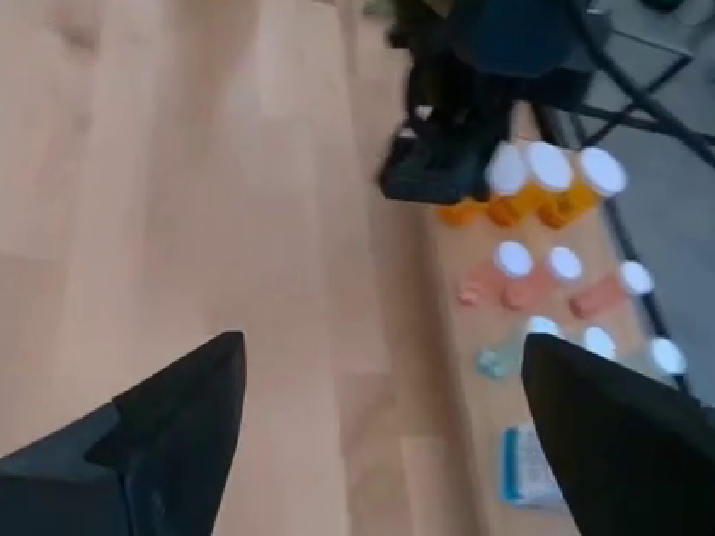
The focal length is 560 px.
> Is the pink bottle at (629, 281) inside 20cm of the manipulator's finger tips? Write 1 for yes and 0 for no.
0
> distance left right from fingers to the white cap at (603, 171)? (Unit: centimetres) Leave out the unit. Positive means right.
21.8
> how far till the fingertips are even with the white cap at (603, 171)
(Unit: centimetres) Leave out the unit.
36.4
